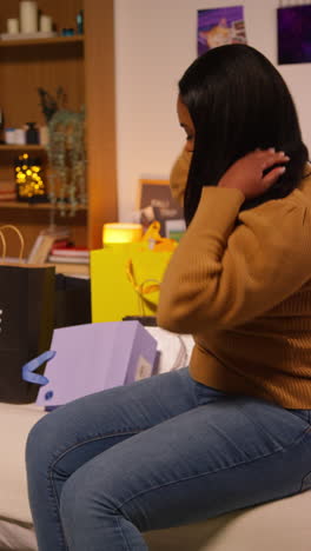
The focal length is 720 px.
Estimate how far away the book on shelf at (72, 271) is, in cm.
327.5
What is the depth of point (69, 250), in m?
3.35
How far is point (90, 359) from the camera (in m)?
1.83
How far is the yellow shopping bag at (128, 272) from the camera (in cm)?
233.6
